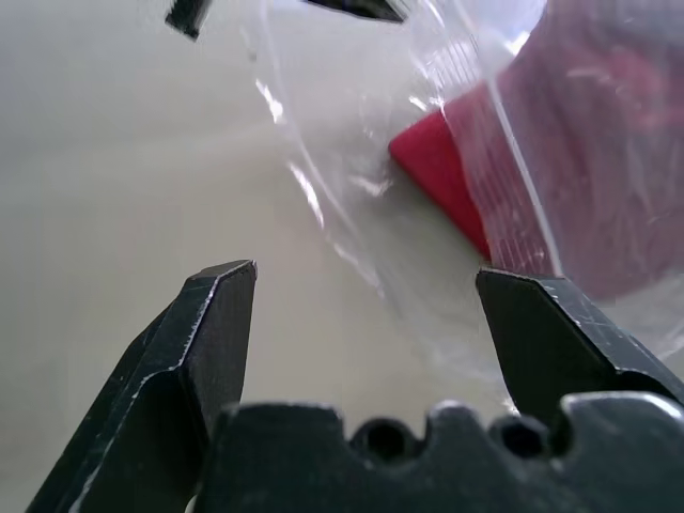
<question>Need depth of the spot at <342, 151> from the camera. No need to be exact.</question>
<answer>0.25 metres</answer>
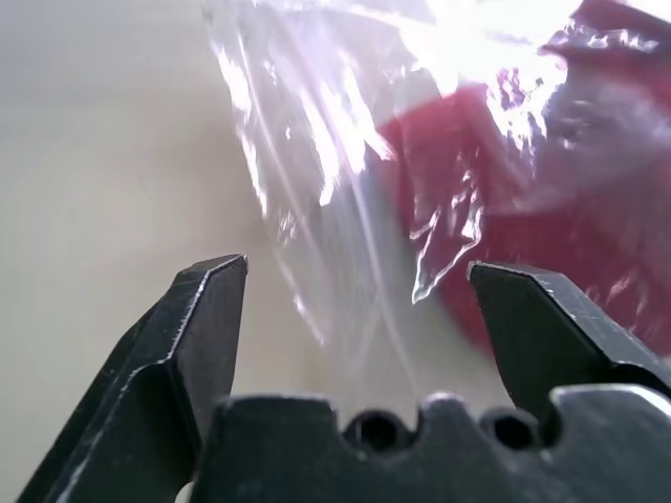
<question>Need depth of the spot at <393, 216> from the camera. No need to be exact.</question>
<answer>0.16 metres</answer>
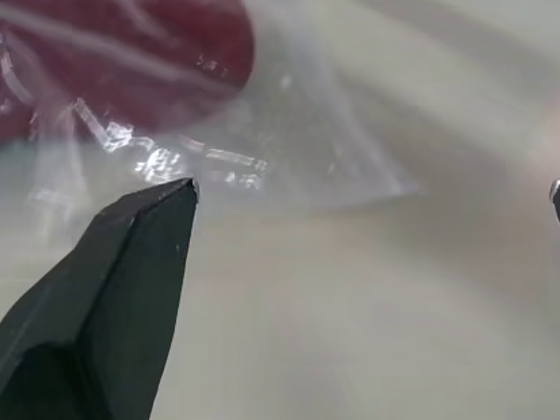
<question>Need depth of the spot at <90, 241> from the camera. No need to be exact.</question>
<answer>0.07 metres</answer>
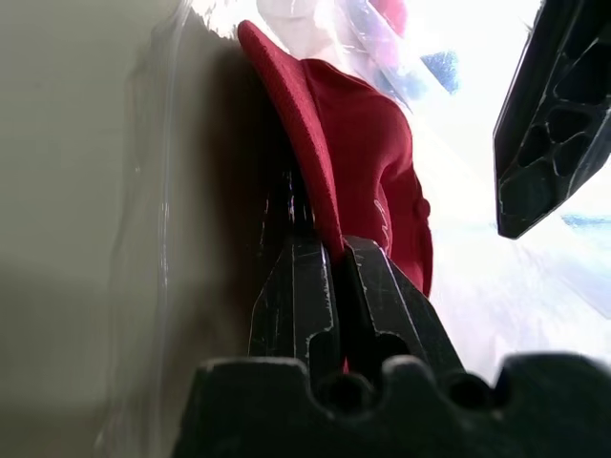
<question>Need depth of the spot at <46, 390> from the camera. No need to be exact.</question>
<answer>0.07 metres</answer>
